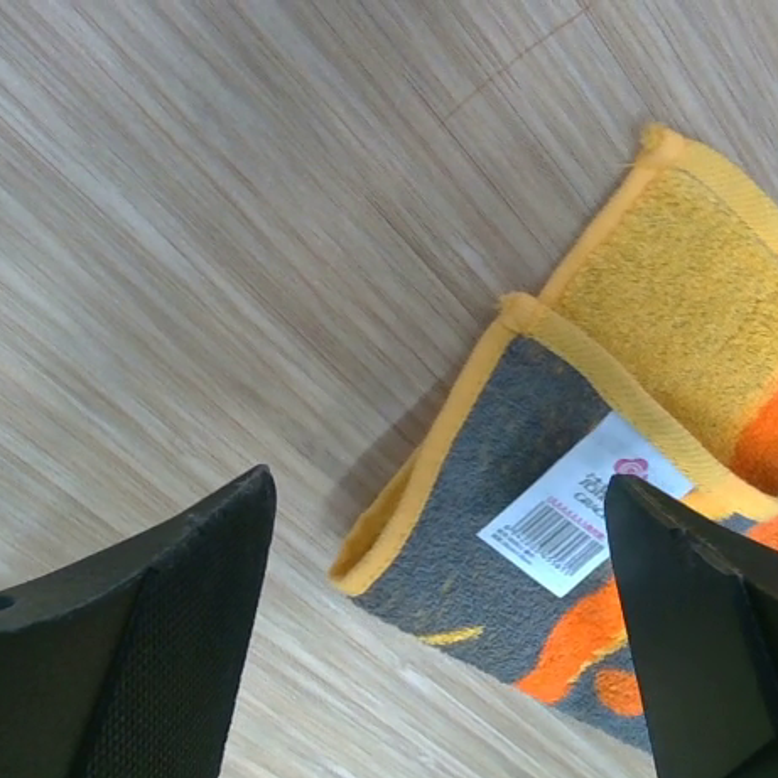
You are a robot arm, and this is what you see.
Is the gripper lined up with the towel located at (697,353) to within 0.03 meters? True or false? False
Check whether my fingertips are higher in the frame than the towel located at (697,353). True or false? False
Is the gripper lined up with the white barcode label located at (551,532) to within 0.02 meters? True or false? False
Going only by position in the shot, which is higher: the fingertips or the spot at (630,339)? The spot at (630,339)
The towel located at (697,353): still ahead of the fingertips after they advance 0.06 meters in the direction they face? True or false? False
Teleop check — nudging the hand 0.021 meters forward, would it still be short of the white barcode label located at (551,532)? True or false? False
